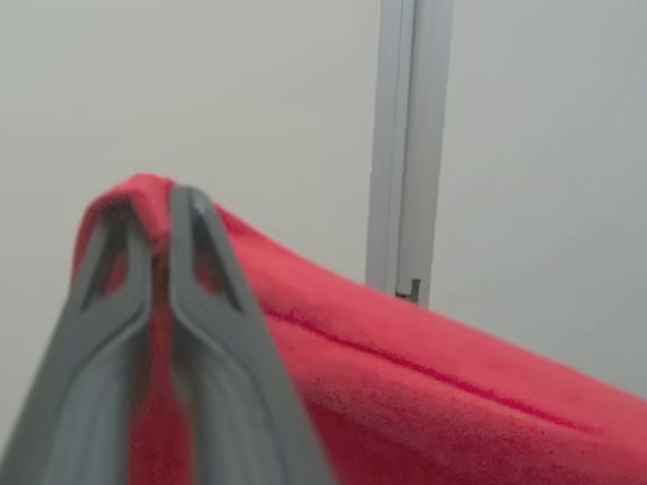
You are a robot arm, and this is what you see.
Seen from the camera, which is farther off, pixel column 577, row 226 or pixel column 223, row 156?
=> Probably pixel column 577, row 226.
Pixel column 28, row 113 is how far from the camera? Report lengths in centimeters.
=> Looks like 55.5 centimeters.
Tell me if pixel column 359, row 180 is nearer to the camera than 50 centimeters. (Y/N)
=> N
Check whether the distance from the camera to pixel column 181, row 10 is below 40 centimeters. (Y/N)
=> N
